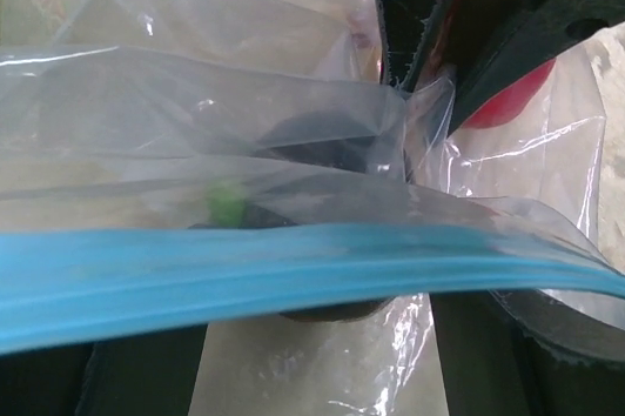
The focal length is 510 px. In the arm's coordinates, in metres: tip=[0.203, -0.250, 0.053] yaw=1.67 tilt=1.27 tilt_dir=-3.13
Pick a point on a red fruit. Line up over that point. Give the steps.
Red fruit: pixel (497, 116)
Going straight down, the gripper lands at: (293, 266)
Offset right in the picture ≈ 0.070 m
Offset up in the picture ≈ 0.054 m
Picture right, in the arm's axes = (cos(yaw), sin(yaw)) = (cos(1.67), sin(1.67)) = (-0.099, 0.995)
Picture up, in the arm's axes = (-sin(yaw), cos(yaw)) = (-0.995, -0.099)
Move = offset right * picture right + offset up * picture up = 0.070 * (-0.099, 0.995) + 0.054 * (-0.995, -0.099) = (-0.061, 0.064) m
New position = tip + move = (0.203, -0.250) + (-0.061, 0.064) = (0.142, -0.186) m
Distance to move = sqrt((-0.061)^2 + 0.064^2) = 0.088 m
Lined up to begin with (within 0.02 m)? 0.088 >= 0.02, so no
